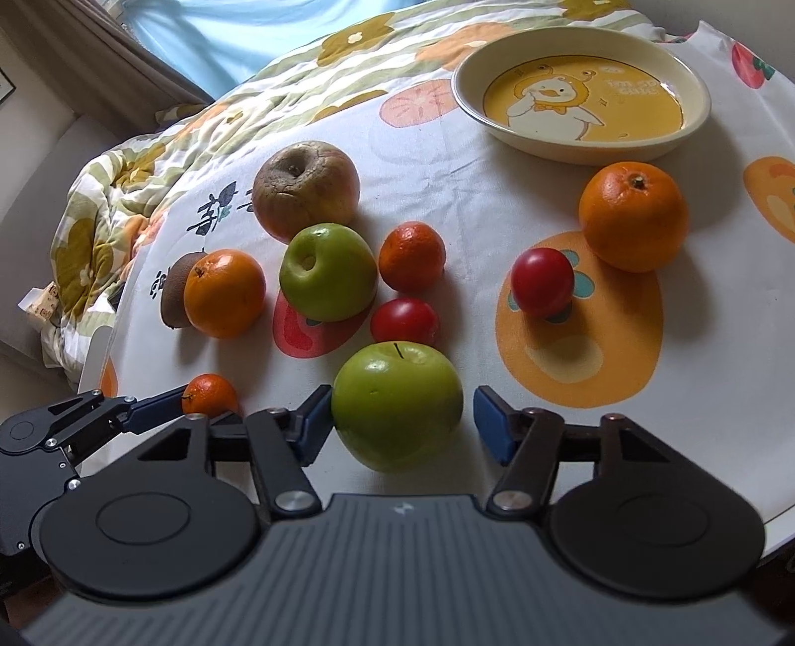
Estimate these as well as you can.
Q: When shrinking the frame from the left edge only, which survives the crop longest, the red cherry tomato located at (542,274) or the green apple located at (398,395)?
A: the red cherry tomato
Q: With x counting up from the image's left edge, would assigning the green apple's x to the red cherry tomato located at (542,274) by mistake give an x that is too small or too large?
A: too small
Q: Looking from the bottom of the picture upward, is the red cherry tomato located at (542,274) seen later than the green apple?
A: yes
